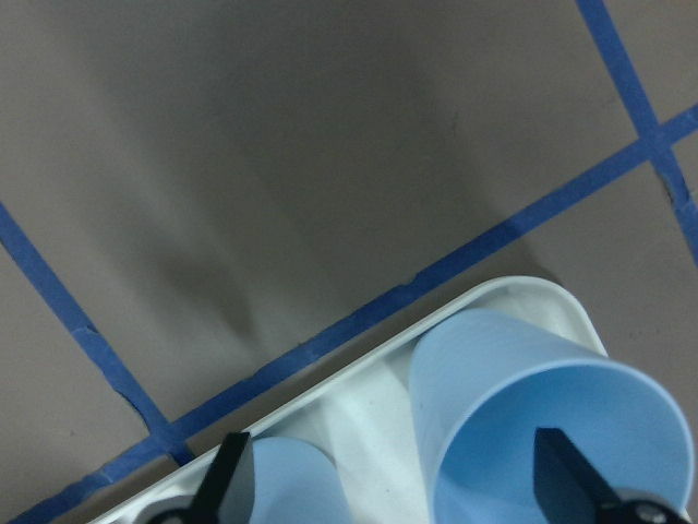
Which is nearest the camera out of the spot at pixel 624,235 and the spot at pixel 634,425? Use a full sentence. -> Between the spot at pixel 624,235 and the spot at pixel 634,425, the one that comes first in depth is the spot at pixel 634,425.
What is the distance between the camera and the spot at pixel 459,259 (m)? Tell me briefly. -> The spot at pixel 459,259 sits 0.214 metres from the camera.
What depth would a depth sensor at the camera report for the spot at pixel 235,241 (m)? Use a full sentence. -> From the viewpoint of this photo, the spot at pixel 235,241 is 0.203 metres away.
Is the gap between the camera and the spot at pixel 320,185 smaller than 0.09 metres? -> No.
